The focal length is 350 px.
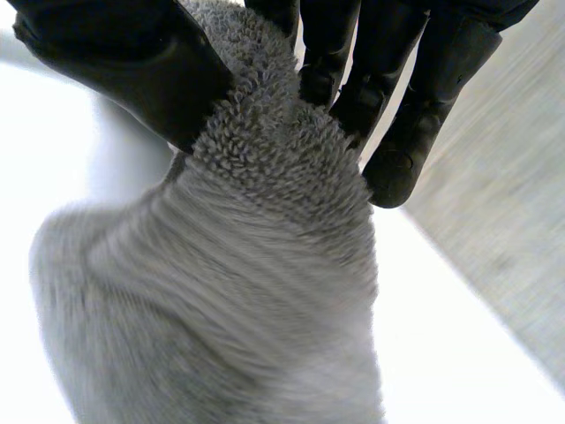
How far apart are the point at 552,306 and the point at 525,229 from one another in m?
0.12

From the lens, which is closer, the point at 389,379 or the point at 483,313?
the point at 389,379

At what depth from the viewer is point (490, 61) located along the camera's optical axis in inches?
22.49

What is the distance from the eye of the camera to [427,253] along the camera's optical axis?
0.60 meters

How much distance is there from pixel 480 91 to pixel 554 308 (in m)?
0.36

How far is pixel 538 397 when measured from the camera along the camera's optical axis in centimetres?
46.6

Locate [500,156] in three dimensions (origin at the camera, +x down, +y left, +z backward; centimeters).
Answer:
(-8.6, -36.2, -56.5)

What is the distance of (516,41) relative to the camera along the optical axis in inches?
21.47

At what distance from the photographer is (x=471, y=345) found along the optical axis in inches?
18.67

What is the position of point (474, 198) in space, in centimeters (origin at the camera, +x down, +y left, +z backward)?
(-1.9, -33.5, -59.4)

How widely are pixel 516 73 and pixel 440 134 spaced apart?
0.14 metres

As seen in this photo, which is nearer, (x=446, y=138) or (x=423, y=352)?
(x=423, y=352)

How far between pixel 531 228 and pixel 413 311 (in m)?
0.25

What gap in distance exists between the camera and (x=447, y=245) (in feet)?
2.06

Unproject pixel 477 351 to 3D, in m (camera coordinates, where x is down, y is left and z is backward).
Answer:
(0.195, -0.272, -0.473)

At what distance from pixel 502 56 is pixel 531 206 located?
24.5 centimetres

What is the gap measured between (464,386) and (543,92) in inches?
17.46

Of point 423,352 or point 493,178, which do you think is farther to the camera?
point 493,178

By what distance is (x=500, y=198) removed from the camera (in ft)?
1.86

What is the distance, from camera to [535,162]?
532 millimetres

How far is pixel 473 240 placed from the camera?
59.5 centimetres
